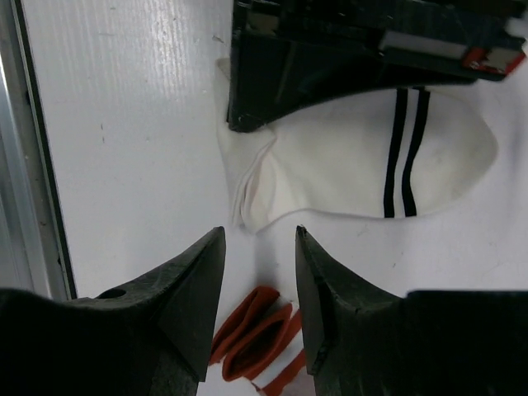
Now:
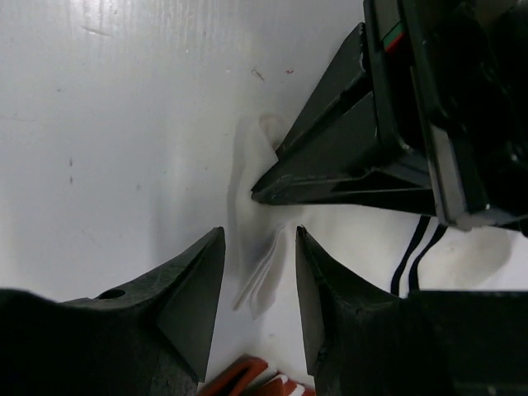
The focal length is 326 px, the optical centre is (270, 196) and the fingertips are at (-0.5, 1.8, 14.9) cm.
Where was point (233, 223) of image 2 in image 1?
[221, 151]
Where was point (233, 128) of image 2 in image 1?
[210, 84]
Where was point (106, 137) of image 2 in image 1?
[122, 105]
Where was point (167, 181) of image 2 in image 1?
[167, 132]
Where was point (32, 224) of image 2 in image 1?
[82, 175]
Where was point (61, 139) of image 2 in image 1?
[94, 111]
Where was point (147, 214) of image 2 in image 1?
[156, 159]
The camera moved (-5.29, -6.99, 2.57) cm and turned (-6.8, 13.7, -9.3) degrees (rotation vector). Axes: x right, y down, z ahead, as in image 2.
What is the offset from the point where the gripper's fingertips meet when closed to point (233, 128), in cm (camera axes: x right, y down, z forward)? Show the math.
Same point in image 1: (210, 84)
Lens distortion: small
Without the rotation = (210, 84) rotated by (6.8, -13.7, 9.3) degrees = (144, 12)
Disparity in y = 12 - 128 = -116 px
Pixels from centre = 12 - 196 = -184 px
Depth = (focal length · move down - pixels from centre · move ahead) / disparity = (326 · (-6.99) - (-184) · 2.57) / (-116) = (-2278.74 - (-472.88)) / (-116) = -1805.86 / (-116) = 15.6 cm
Right of the camera = (x - centre x) · depth / focal length = (233 - 270) · 15.6 / 326 = -1.8 cm
Down from the camera = (y - centre y) · depth / focal length = (128 - 196) · 15.6 / 326 = -3.3 cm
From the fingertips = (right, down, depth) - fingertips = (-1.8, -3.3, 15.6) - (-0.5, 1.8, 14.9) = (-1.3, -5.1, 0.7) cm
Between the fingers? no
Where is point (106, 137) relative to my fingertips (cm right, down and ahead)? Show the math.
Same point in image 1: (122, 105)
Lens distortion: small
Without the rotation = (122, 105) rotated by (6.8, -13.7, 9.3) degrees = (28, 8)
Disparity in y = 8 - 137 = -129 px
Pixels from centre = 8 - 196 = -188 px
Depth = (focal length · move down - pixels from centre · move ahead) / disparity = (326 · (-6.99) - (-188) · 2.57) / (-129) = (-2278.74 - (-483.16)) / (-129) = -1795.58 / (-129) = 13.9 cm
Right of the camera = (x - centre x) · depth / focal length = (106 - 270) · 13.9 / 326 = -7.0 cm
Down from the camera = (y - centre y) · depth / focal length = (137 - 196) · 13.9 / 326 = -2.5 cm
From the fingertips = (right, down, depth) - fingertips = (-7.0, -2.5, 13.9) - (-0.5, 1.8, 14.9) = (-6.5, -4.3, -1.0) cm
Between the fingers? no
